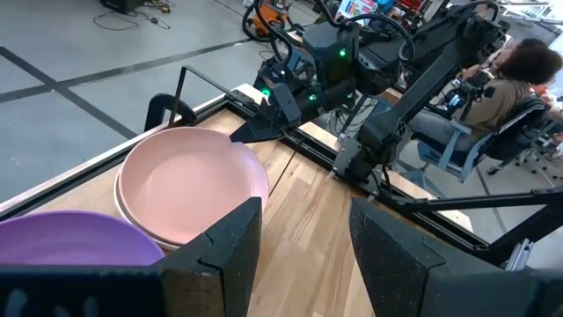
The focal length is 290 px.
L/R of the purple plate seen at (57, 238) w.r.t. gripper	Left.
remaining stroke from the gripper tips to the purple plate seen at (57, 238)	136 mm.
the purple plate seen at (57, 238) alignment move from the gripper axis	Left by 231 mm and down by 110 mm.
